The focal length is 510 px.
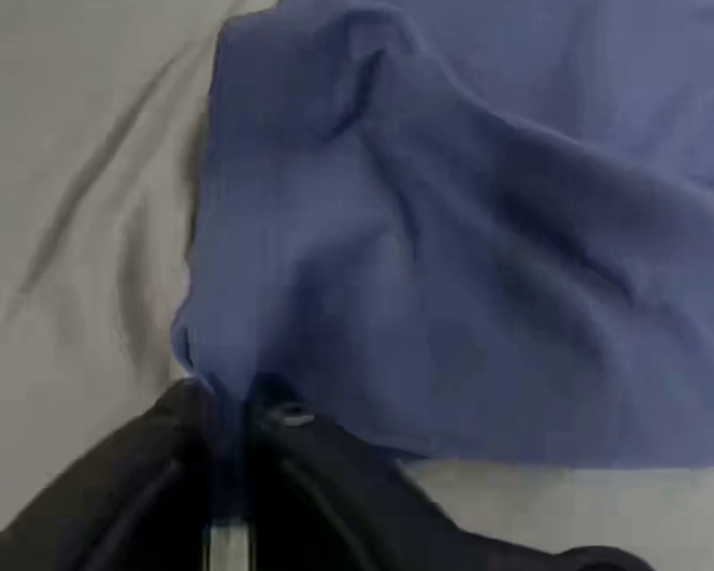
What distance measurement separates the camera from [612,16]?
0.585ft

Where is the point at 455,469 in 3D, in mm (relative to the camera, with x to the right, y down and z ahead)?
(29, 53, 144)

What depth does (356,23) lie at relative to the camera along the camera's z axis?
5.70 inches

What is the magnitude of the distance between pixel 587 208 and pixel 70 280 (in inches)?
5.85

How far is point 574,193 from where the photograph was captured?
152 mm

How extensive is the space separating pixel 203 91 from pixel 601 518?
0.602 feet

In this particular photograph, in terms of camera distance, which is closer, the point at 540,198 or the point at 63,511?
the point at 63,511

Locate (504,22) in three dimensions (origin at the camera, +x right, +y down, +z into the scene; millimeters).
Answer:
(57, -89, 163)

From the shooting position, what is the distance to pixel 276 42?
5.34 inches

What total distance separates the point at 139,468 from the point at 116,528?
1.3 centimetres

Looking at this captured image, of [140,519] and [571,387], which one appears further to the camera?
[571,387]

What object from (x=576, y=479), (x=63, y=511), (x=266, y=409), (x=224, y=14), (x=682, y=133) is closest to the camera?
(x=63, y=511)

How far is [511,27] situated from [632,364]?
0.12m

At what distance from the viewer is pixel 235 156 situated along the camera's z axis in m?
0.13

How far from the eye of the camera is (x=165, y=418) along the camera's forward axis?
90mm

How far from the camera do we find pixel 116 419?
109mm

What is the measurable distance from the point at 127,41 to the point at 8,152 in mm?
47

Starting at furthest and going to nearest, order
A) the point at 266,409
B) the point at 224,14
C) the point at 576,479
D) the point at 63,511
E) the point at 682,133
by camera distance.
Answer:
1. the point at 682,133
2. the point at 576,479
3. the point at 224,14
4. the point at 266,409
5. the point at 63,511

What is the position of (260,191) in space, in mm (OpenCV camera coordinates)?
(-25, -25, 133)

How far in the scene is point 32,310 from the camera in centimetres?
10.6

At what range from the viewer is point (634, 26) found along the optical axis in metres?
0.18

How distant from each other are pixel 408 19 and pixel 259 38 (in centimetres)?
5.0
